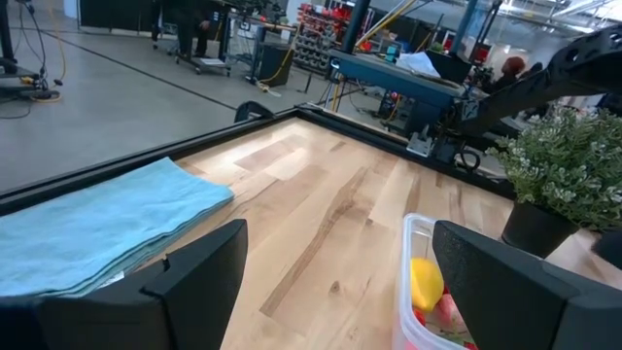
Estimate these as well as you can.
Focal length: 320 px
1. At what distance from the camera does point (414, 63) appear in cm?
126.1
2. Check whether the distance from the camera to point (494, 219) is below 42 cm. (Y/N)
N
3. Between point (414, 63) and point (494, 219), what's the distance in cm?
86.0
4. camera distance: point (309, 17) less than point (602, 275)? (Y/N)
N
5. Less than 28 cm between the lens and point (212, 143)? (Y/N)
N
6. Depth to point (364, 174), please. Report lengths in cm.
60.7
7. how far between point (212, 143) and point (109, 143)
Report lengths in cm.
191.9
